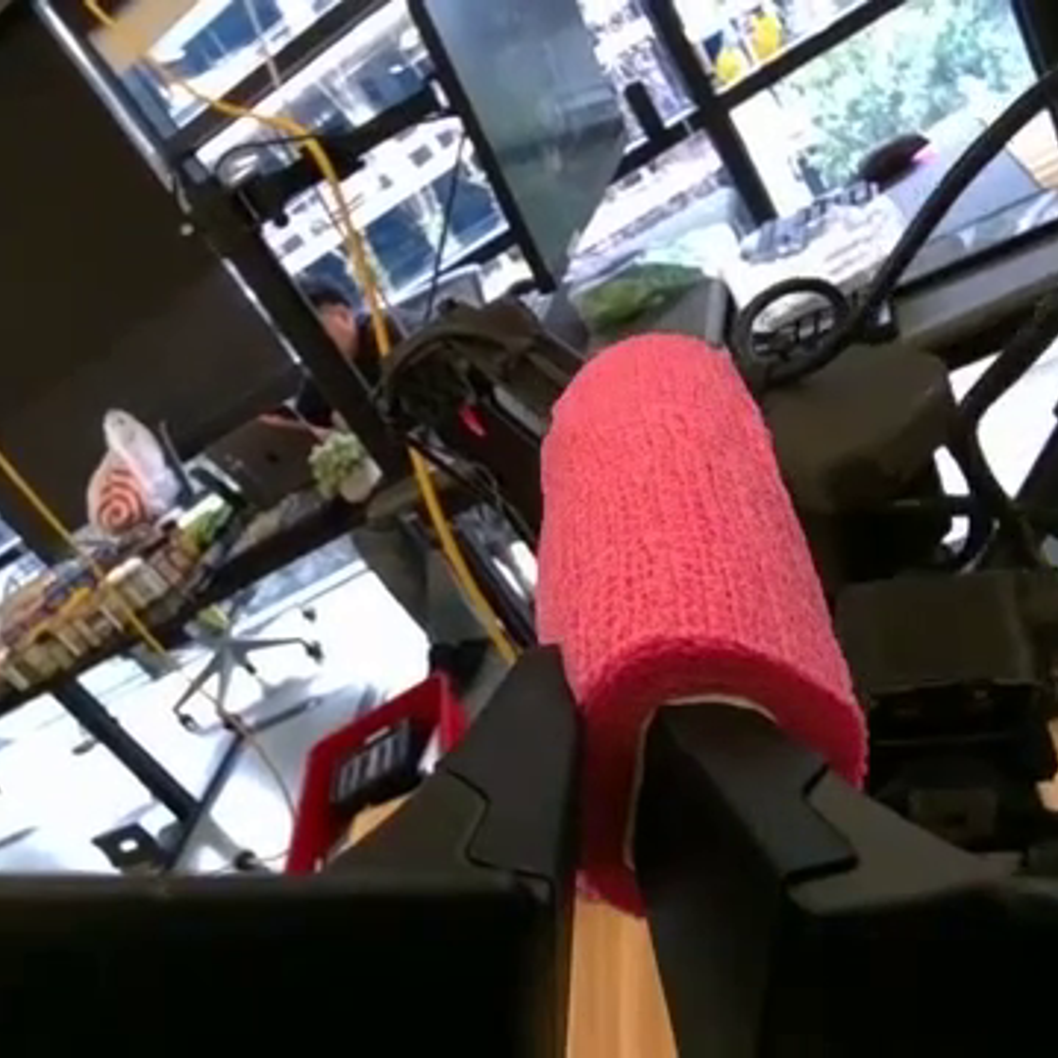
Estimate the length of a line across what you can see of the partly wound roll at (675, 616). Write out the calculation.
True span ≈ 3.0 cm
Endpoints: (544, 640), (819, 590)
Apparent span = √((819 - 544)² + (640 - 590)²) = 280 px
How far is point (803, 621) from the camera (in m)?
0.10
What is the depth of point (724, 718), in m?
0.09
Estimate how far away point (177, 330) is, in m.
3.36
